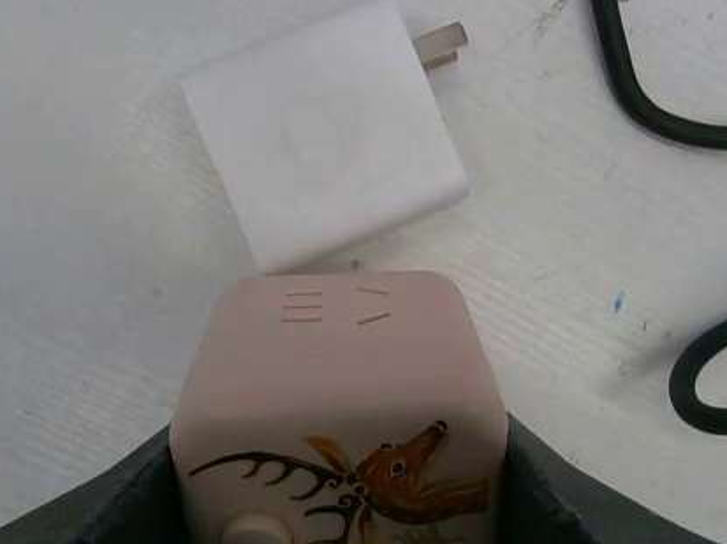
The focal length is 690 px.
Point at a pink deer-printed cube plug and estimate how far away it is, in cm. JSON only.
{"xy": [335, 381], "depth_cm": 11.0}
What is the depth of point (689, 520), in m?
0.204
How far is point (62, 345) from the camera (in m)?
0.187
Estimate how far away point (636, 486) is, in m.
0.203
